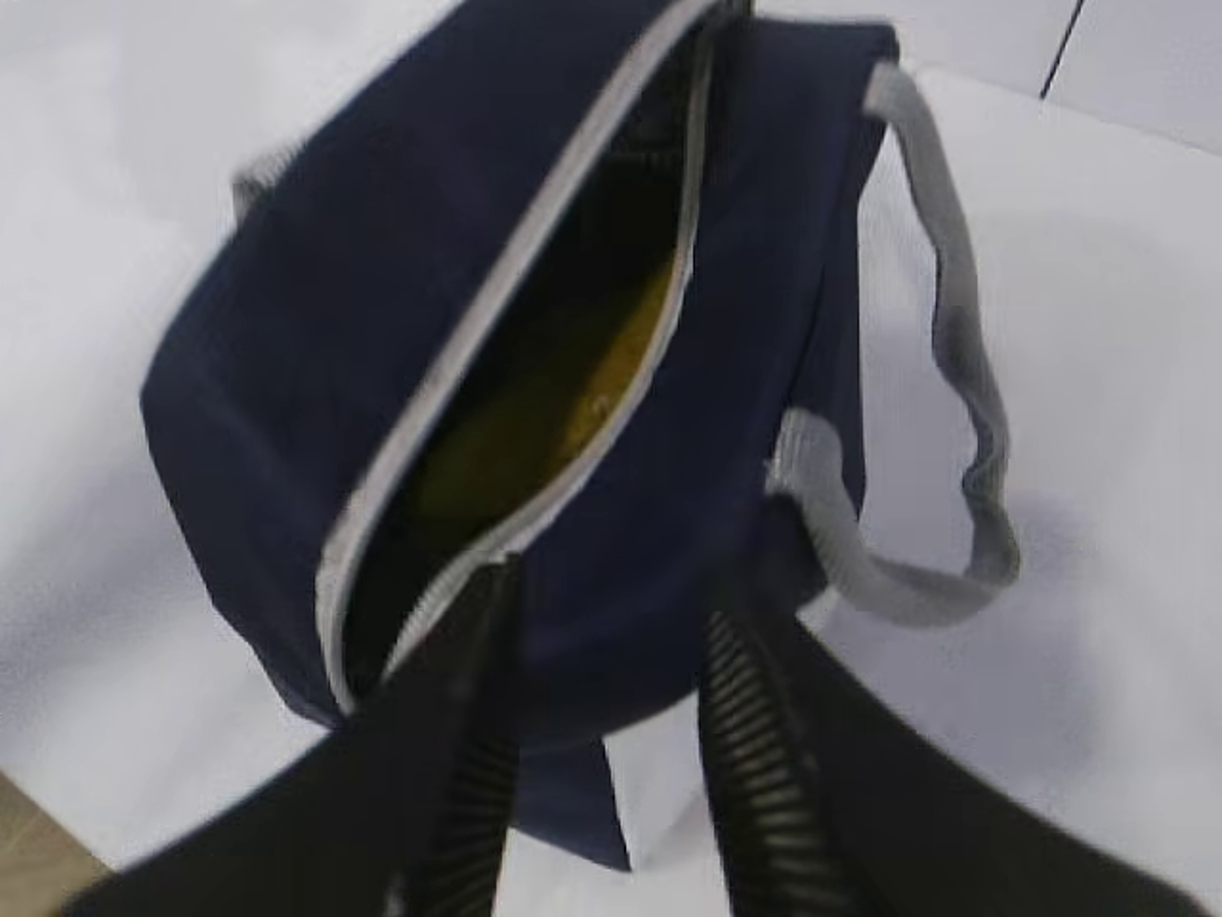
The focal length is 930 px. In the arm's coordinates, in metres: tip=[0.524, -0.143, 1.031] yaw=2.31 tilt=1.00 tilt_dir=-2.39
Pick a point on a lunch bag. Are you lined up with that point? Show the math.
Lunch bag: at (287, 325)
Where the gripper would land if lowered straight down: (609, 857)
Gap right in the image ≈ -0.067 m
Gap up in the image ≈ 0.084 m
Image right, in the arm's axes = (cos(yaw), sin(yaw)) = (cos(2.31), sin(2.31)) = (-0.674, 0.739)
Image up, in the arm's axes = (-sin(yaw), cos(yaw)) = (-0.739, -0.674)
Move = gap right × image right + gap up × image up = -0.067 × (-0.674, 0.739) + 0.084 × (-0.739, -0.674) = (-0.017, -0.106) m
Goal = tip + move = (0.524, -0.143) + (-0.017, -0.106) = (0.507, -0.249) m
Length of the move = √((-0.017)² + (-0.106)²) = 0.107 m
Lined up (within 0.02 m)? 0.107 ≥ 0.02, so no
